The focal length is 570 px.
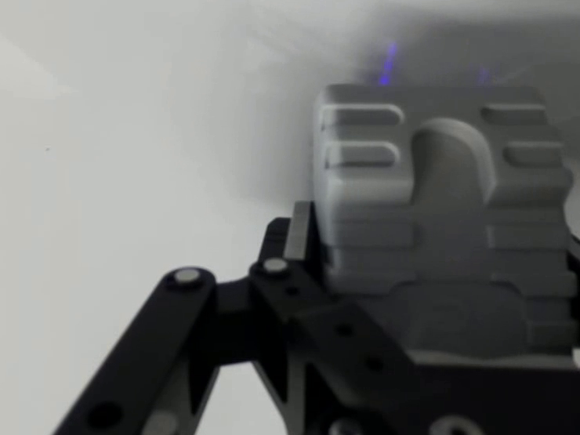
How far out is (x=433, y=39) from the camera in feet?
0.606

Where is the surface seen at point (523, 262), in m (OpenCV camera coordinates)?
(0.052, 0.010, 0.129)

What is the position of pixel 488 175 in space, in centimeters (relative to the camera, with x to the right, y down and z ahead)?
(4.5, -1.0, 13.0)

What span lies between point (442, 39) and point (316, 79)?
0.140 feet

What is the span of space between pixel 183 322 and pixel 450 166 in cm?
7.0

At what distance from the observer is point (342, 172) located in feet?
0.420

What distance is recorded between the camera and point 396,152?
0.129 m

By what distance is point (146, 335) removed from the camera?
107mm

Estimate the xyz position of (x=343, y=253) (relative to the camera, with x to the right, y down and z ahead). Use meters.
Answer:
(0.012, 0.008, 0.129)

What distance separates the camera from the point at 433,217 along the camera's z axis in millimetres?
131

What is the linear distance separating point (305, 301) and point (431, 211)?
0.125 ft

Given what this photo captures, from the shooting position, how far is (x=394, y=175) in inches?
4.98

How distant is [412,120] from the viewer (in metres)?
0.134

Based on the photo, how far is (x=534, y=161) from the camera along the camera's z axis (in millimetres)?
133

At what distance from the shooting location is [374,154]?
0.130 metres
